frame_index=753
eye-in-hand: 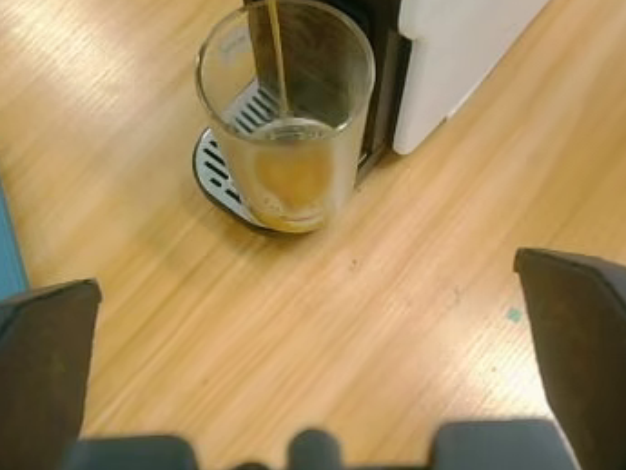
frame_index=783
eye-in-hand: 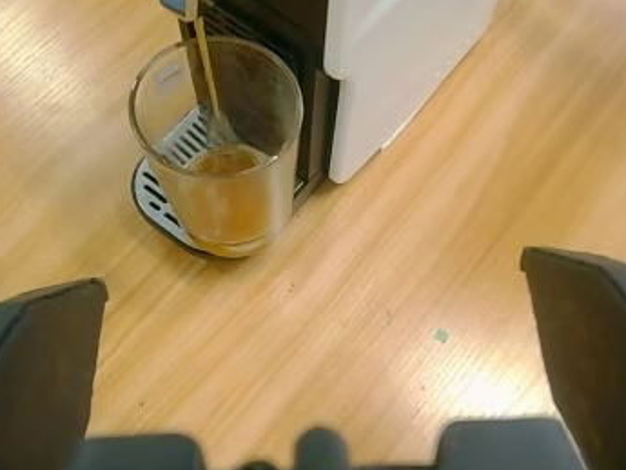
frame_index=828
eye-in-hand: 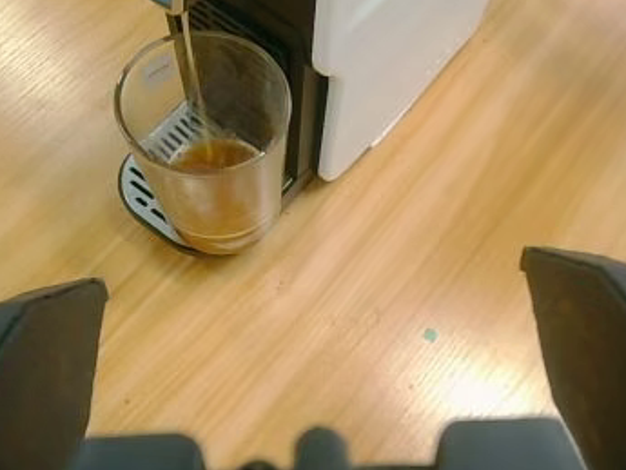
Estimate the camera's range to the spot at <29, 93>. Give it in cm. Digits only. 36.1
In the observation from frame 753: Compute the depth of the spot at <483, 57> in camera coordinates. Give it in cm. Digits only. 33.2
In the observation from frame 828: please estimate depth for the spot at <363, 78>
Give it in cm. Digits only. 28.2
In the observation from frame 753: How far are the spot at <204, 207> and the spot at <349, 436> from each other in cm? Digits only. 15.8
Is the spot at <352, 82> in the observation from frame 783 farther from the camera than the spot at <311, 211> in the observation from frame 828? no
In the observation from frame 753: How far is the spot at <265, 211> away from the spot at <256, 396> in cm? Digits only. 9.8
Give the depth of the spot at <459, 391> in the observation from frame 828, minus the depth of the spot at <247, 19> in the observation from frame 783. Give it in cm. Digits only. 5.0
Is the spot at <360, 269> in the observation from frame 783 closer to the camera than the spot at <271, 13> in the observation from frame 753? no
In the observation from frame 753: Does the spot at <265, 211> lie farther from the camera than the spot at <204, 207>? no
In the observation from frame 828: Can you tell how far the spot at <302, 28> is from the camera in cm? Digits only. 22.6
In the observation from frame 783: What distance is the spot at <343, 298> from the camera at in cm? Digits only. 31.6
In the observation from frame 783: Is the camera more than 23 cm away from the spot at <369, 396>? yes
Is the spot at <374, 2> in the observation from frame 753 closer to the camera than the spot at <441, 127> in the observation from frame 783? yes
